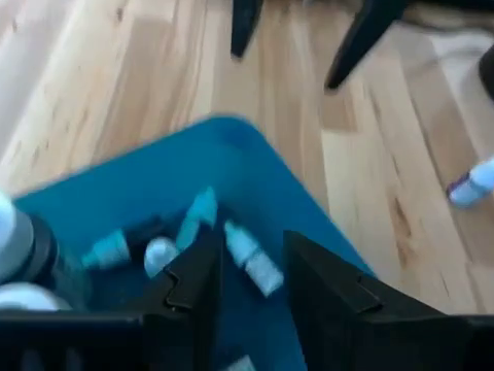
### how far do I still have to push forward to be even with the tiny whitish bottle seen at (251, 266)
Approximately 6.0 centimeters.

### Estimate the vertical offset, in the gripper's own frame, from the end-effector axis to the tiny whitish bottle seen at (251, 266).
Nudge it 4.7 centimeters down.

